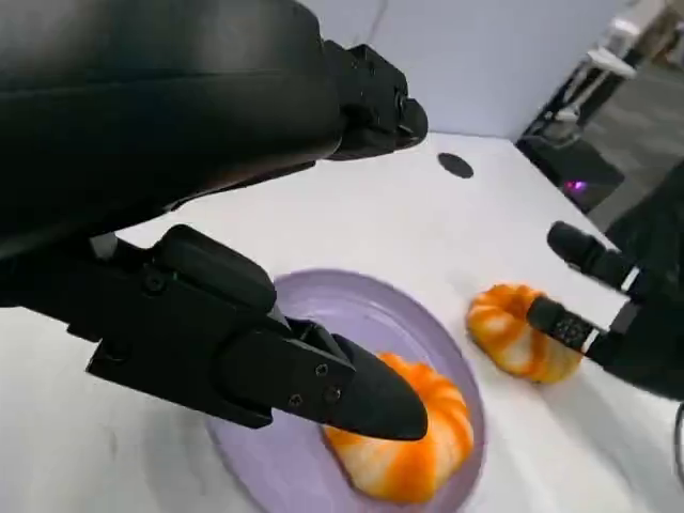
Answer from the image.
Find an orange-and-white striped bread. Give the pixel, then the depth in inches. Format: JSON -> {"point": [413, 450], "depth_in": 9.6}
Find a lavender plate and give the pixel. Format: JSON -> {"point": [357, 310]}
